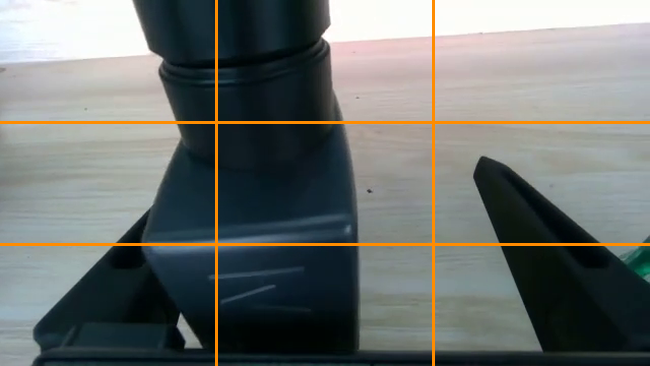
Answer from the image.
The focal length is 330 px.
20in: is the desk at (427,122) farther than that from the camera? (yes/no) No.
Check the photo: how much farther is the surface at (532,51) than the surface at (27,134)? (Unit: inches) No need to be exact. 3in farther.
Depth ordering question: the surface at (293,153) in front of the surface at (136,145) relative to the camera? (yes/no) Yes.
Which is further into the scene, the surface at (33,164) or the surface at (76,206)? the surface at (33,164)
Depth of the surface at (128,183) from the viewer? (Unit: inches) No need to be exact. Somewhere near 9in.
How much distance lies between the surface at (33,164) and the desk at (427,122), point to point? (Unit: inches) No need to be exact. Around 13in.
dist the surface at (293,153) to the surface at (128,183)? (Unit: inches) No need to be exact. Close to 9in.
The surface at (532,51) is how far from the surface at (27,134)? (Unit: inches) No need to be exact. ~21in
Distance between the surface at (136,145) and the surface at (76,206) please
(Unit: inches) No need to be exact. ~3in
